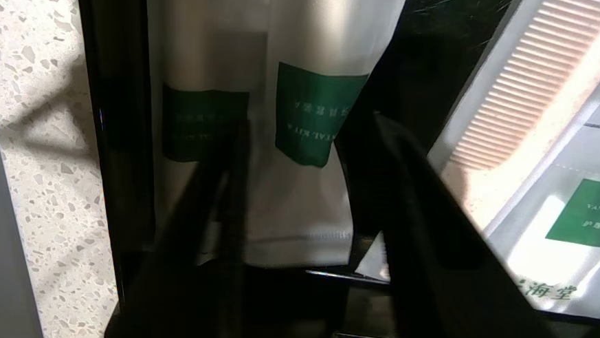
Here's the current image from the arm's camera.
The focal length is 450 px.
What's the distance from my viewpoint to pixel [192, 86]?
13.5 centimeters
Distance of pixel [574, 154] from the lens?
15.2 centimeters
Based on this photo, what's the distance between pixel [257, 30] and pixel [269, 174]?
5.3 centimeters
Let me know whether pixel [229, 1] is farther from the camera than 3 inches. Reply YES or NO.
YES
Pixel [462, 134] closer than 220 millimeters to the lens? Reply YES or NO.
YES
